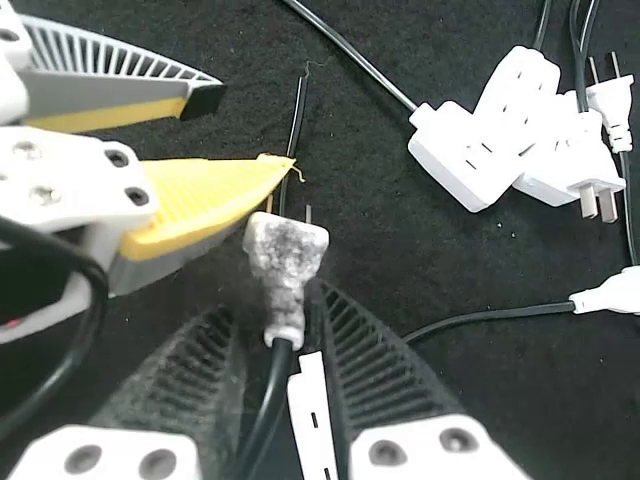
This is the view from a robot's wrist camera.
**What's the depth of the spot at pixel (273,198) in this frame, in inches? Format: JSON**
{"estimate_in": 8.6}

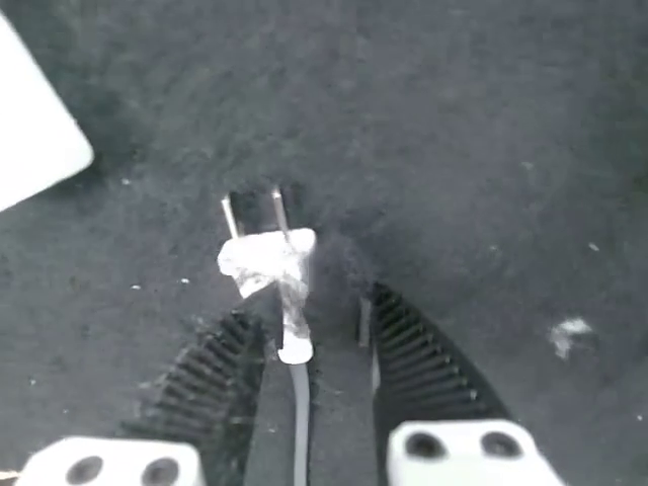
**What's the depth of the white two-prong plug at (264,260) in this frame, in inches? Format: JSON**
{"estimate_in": 4.6}

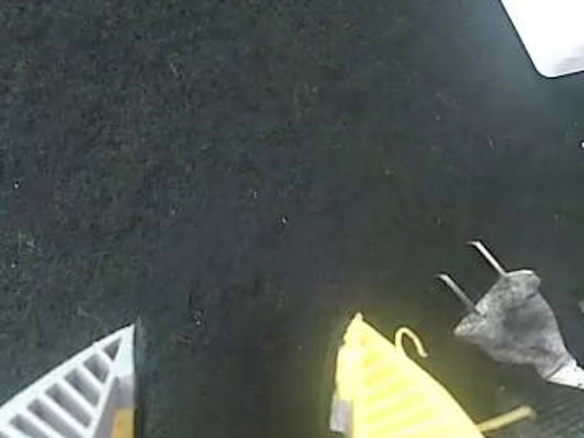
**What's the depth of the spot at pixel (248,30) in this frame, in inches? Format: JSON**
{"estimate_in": 8.5}

